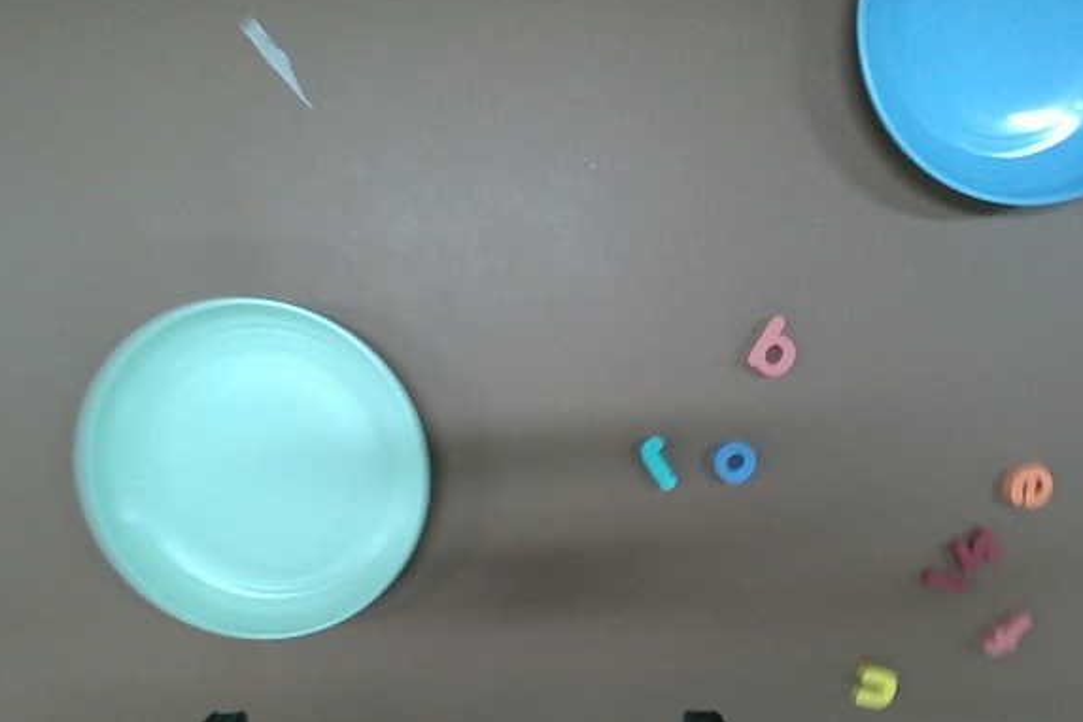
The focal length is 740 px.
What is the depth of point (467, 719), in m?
0.471
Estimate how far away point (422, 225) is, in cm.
41.9
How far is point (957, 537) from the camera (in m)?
0.458
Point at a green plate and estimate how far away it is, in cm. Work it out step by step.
Pixel: (254, 450)
Edges: (76, 468), (428, 468)
Apparent size = 428 - 76 = 352 px
True size ≈ 19.9 cm
Distance = focal length × true size / apparent size = 740 × 19.9 / 352 = 41.8 cm
